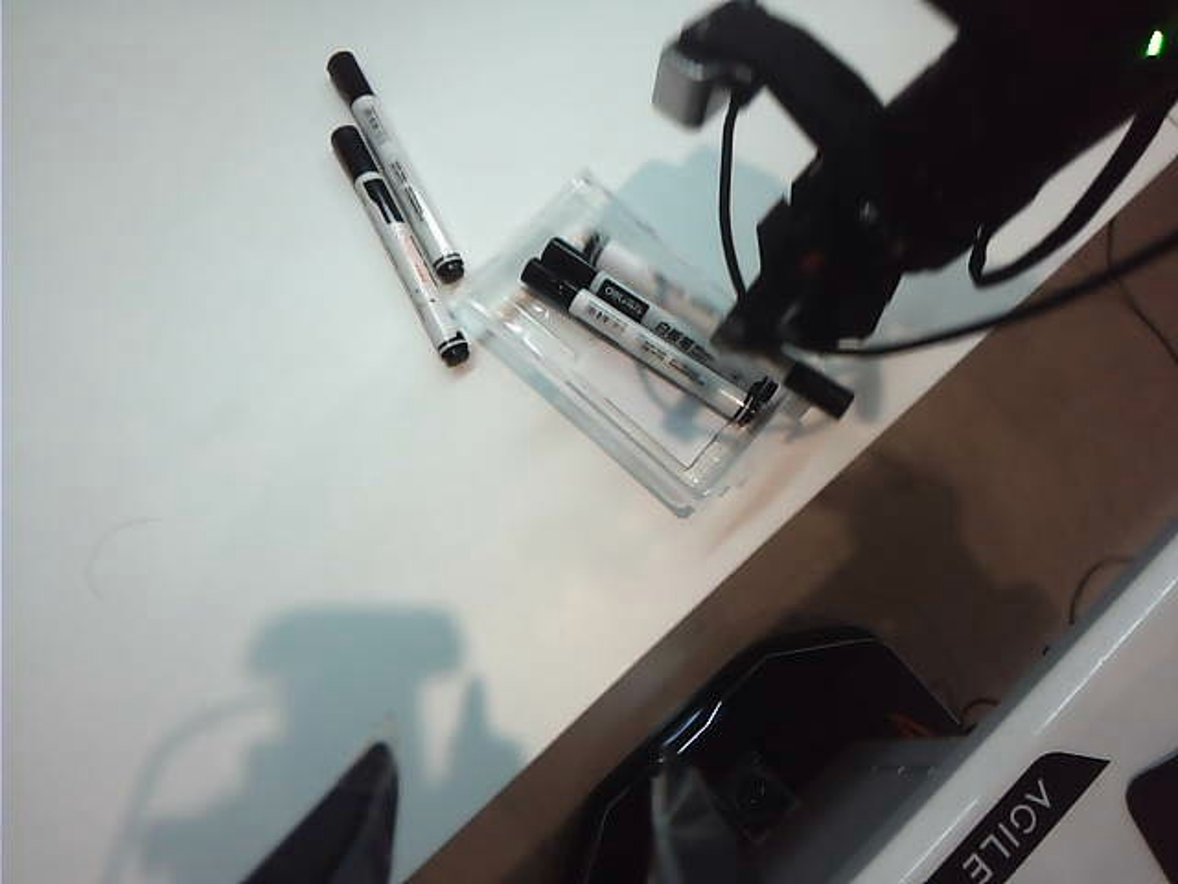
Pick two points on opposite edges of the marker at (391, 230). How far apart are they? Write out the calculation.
Actual size ≈ 14.6 cm
Edges: (339, 127), (459, 362)
Size in the image = √((459 - 339)² + (362 - 127)²) = 264 px
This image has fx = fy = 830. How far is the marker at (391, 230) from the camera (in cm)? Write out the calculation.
Depth = focal length × actual size / size in the image = 830 × 14.6 / 264 = 45.9 cm
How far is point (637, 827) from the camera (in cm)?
101.4
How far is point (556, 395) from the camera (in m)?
0.44
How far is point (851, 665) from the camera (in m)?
1.08
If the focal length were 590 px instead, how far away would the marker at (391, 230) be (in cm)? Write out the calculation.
Depth = focal length × actual size / size in the image = 590 × 14.6 / 264 = 32.6 cm
